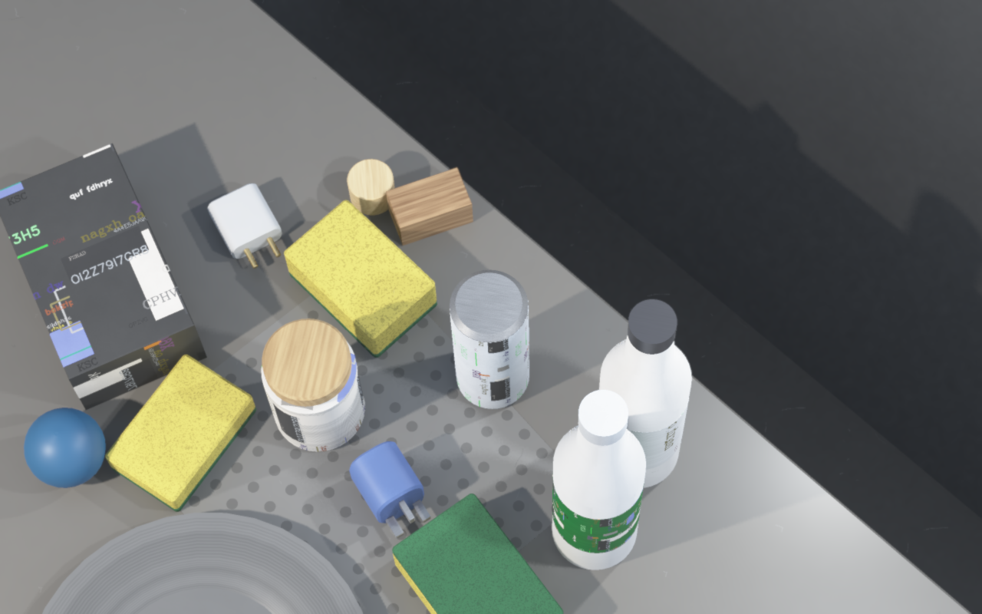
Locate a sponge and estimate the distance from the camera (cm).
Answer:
(181, 433), 148.8 cm

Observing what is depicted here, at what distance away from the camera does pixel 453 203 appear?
1.55 m

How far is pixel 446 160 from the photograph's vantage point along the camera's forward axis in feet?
7.72

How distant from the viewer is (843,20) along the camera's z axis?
1.66m

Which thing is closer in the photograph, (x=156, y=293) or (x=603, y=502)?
(x=603, y=502)

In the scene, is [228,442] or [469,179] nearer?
[228,442]

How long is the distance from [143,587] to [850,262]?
0.81 m

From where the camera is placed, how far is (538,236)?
91.00 inches

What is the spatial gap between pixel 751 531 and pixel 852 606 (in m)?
0.09

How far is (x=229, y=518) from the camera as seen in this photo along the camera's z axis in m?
1.47

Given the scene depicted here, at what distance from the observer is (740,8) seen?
5.824ft

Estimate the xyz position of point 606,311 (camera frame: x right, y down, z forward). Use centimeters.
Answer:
(8.5, 0.4, 154.8)

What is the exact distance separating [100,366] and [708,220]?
845 millimetres

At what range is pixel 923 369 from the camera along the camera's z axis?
201.7cm

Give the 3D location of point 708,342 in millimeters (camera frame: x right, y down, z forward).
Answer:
(234, 38, 2256)

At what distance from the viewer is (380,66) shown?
240.2 centimetres

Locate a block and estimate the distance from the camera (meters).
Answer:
[430,206], 1.550 meters

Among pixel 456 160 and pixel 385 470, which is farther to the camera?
pixel 456 160

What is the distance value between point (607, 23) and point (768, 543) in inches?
26.74
